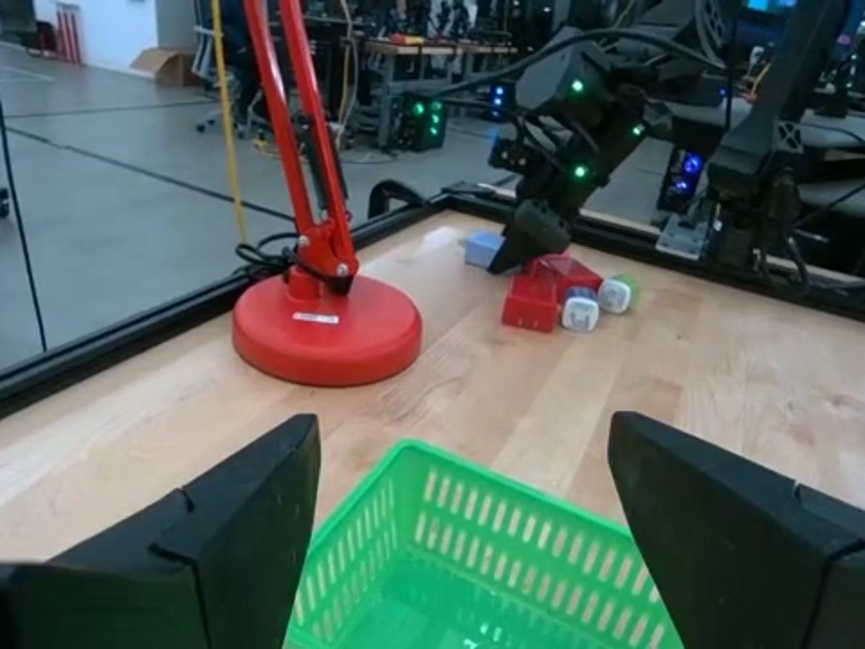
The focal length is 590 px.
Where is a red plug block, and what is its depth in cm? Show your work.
Location: (534, 291)
Edge pixels: (510, 290), (560, 300)
Apparent size = √((560 - 510)² + (300 - 290)²) = 51 px
True size ≈ 4.4 cm
Depth = focal length × true size / apparent size = 590 × 4.4 / 51 = 50.9 cm
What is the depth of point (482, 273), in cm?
61.6
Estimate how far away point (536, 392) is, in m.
0.427
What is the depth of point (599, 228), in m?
0.762
